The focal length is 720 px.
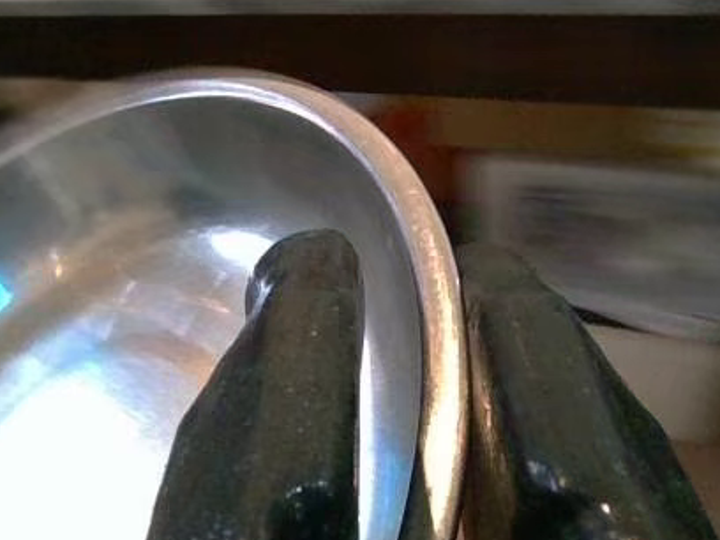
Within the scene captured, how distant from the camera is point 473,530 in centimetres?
7.5

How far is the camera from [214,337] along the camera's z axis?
158mm

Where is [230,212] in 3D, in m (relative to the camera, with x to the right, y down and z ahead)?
(-0.030, -0.013, 0.163)

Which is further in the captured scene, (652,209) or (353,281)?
(652,209)

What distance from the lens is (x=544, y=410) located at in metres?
0.066

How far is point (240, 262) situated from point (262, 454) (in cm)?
10.3

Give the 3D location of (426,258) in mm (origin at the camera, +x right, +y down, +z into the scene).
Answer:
(9, -2, 94)

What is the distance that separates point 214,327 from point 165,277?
0.80 inches

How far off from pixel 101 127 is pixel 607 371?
13.1cm

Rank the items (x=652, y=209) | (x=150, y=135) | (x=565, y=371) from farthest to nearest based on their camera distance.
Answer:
(x=652, y=209)
(x=150, y=135)
(x=565, y=371)

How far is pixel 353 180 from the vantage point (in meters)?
0.125

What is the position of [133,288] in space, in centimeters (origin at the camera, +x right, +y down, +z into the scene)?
(-5.5, 0.4, 17.2)

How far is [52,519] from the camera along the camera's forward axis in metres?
0.144

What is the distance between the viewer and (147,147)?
164 mm

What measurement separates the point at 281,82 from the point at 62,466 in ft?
0.302

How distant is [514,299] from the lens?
0.080 metres

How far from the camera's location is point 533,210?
3.102 feet

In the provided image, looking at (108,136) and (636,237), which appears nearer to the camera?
(108,136)

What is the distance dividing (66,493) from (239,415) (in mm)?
100

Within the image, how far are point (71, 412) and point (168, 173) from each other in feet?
0.189

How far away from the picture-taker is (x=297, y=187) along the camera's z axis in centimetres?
14.5

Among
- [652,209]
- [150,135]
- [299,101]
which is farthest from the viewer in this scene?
[652,209]

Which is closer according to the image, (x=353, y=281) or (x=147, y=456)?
(x=353, y=281)
